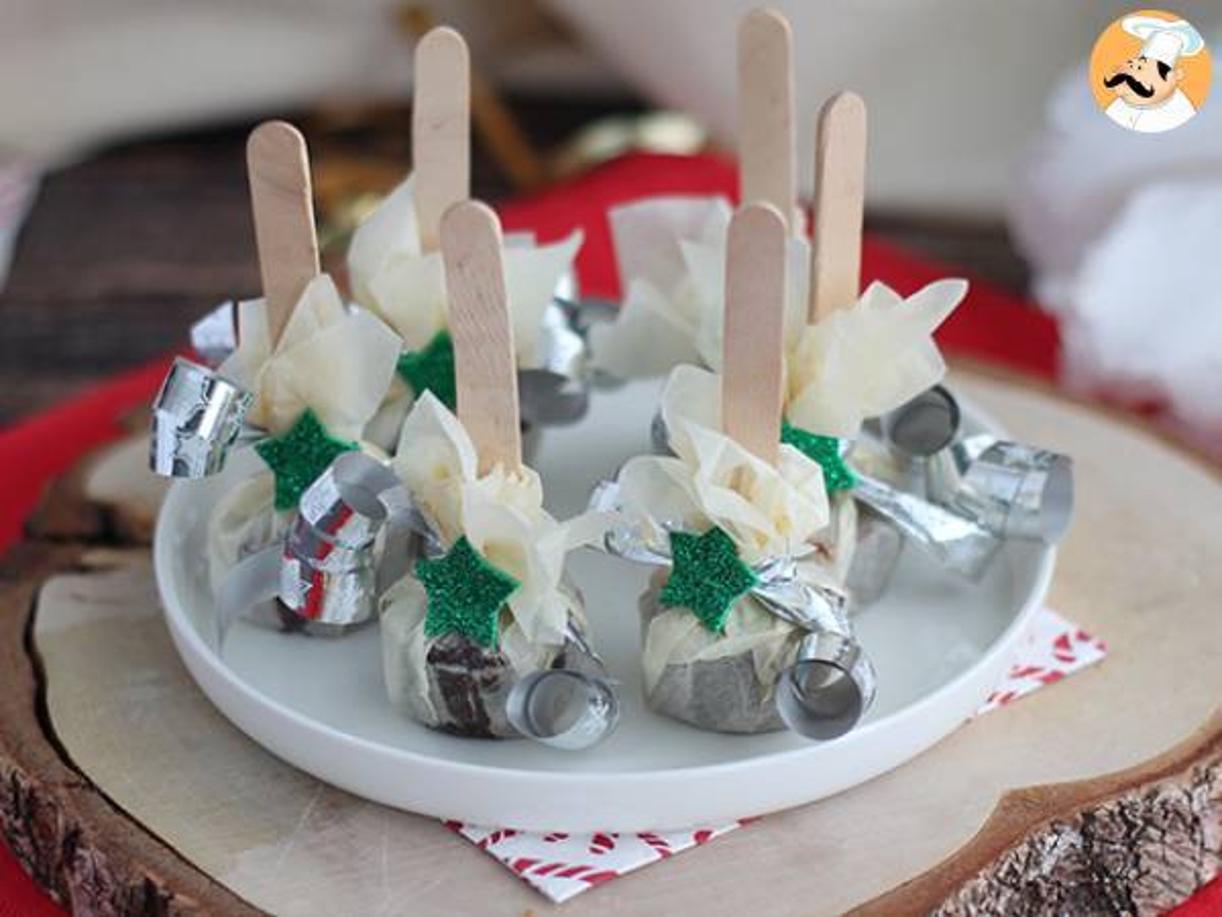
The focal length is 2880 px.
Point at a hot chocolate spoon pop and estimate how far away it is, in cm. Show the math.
Pixel: (489, 545)
Edge pixels: (457, 206), (506, 736)
Span in the image = √((506 - 457)² + (736 - 206)²) = 532 px
True span ≈ 9.4 cm
Depth = focal length × true span / span in the image = 2880 × 9.4 / 532 = 50.9 cm
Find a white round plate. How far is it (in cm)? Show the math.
Pixel: (644, 750)
Edge pixels: (192, 671), (998, 677)
Span in the image = √((998 - 192)² + (677 - 671)²) = 806 px
True span ≈ 14.7 cm
Depth = focal length × true span / span in the image = 2880 × 14.7 / 806 = 52.5 cm
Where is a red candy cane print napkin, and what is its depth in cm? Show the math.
Pixel: (630, 852)
Edge pixels: (514, 871), (1100, 644)
Span in the image = √((1100 - 514)² + (871 - 644)²) = 628 px
True span ≈ 11.1 cm
Depth = focal length × true span / span in the image = 2880 × 11.1 / 628 = 50.9 cm
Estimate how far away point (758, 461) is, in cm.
50.9
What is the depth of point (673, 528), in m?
0.517
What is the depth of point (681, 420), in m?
0.513
